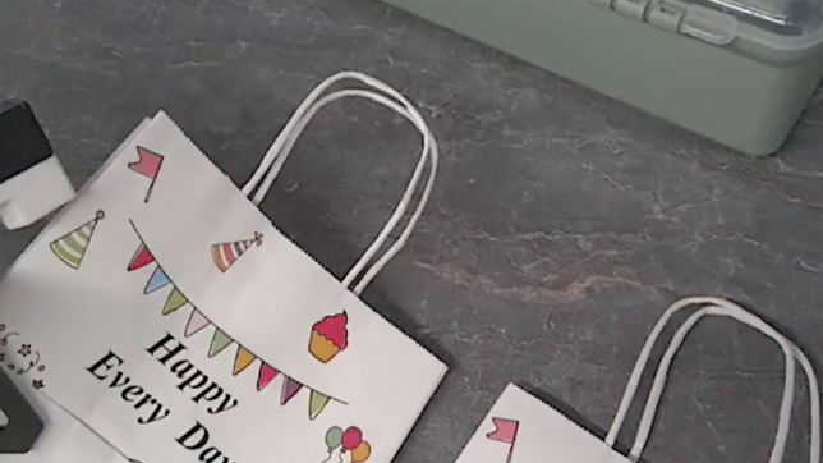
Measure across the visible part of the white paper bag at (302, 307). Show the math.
Physical size ≈ 20.2 cm
Opposite edges: (109, 160), (426, 402)
Size in the image = sqrt((426 - 109)^2 + (402 - 160)^2) = 399 px
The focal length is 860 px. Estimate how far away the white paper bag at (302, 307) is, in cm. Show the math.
Distance = focal length * physical size / size in the image = 860 * 20.2 / 399 = 43.5 cm
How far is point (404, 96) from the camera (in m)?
0.606
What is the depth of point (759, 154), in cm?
51.9
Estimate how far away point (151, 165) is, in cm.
43.9
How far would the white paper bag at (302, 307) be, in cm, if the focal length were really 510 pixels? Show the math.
Distance = focal length * physical size / size in the image = 510 * 20.2 / 399 = 25.8 cm
